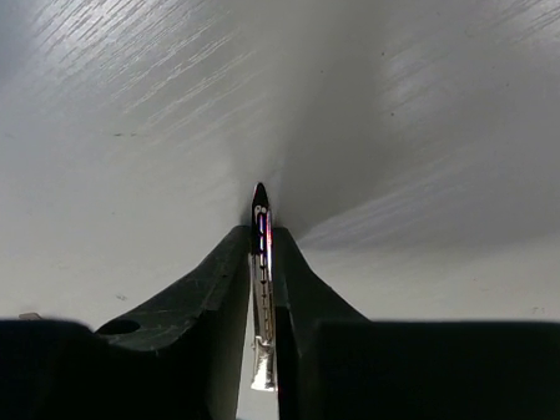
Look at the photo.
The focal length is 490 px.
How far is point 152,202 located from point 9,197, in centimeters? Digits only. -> 4.6
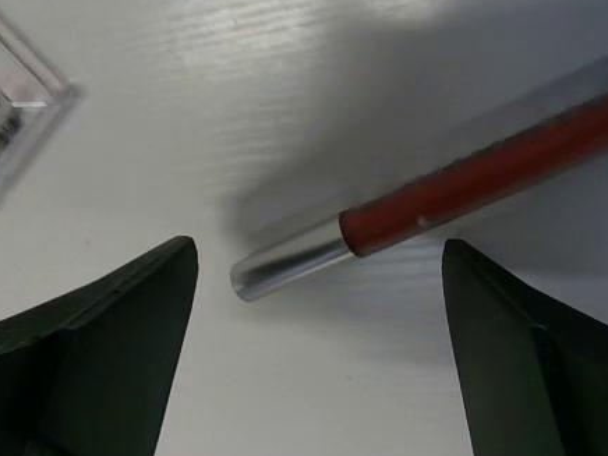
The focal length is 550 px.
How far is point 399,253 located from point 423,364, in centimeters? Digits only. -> 3.9
